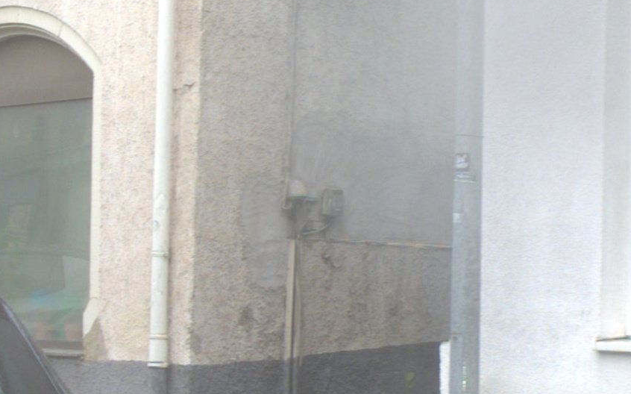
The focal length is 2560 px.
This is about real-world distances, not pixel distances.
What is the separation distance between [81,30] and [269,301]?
7.70 ft

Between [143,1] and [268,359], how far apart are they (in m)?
2.38

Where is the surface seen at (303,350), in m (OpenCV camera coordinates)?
(-0.07, 0.96, 16.02)

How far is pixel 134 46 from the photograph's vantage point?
1623 cm

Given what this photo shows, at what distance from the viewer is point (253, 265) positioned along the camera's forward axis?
15672mm

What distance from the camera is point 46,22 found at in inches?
673

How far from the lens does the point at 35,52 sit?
56.9 feet

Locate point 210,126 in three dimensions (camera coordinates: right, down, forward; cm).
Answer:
(-64, -42, 1553)

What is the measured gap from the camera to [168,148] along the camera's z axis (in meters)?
15.9

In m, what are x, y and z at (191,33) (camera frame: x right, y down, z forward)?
(-0.76, -0.99, 15.64)

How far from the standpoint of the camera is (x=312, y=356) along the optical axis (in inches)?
633

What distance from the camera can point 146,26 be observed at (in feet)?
52.8

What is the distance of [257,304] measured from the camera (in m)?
15.8

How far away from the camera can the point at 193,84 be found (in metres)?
15.6
